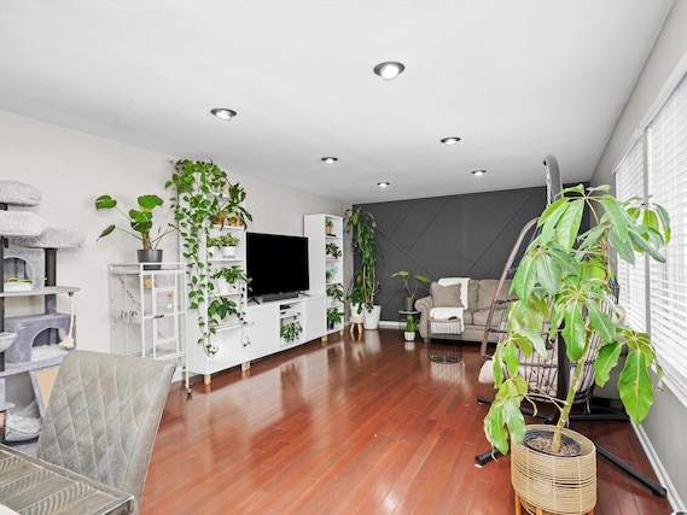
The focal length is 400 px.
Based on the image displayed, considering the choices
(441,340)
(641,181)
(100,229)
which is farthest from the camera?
(441,340)

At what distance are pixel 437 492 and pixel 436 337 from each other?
3.87m

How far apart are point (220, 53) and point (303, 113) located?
93cm

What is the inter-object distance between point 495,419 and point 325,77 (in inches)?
79.5

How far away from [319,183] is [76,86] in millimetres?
3365

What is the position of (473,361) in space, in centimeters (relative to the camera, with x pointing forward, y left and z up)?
(471, -156, -124)

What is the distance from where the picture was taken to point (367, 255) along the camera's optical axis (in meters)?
6.86

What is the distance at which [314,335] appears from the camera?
5.69 meters

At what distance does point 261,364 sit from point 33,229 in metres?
2.84

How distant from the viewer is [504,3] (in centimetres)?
169

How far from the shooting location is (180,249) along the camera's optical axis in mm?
4110

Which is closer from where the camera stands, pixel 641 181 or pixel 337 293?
pixel 641 181

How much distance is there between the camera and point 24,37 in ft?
6.31

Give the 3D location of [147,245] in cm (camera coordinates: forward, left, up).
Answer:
(348, 170, 10)

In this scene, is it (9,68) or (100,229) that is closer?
(9,68)

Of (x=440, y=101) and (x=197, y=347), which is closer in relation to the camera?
(x=440, y=101)

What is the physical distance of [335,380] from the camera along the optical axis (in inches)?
158

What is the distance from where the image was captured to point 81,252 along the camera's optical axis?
10.7 ft

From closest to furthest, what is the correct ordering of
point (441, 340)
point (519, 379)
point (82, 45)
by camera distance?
point (519, 379)
point (82, 45)
point (441, 340)

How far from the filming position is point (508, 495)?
6.61 feet

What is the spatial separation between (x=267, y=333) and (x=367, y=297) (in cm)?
249

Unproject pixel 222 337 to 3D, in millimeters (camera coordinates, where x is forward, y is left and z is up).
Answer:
(4461, 1347, -891)

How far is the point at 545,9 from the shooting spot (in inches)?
68.5
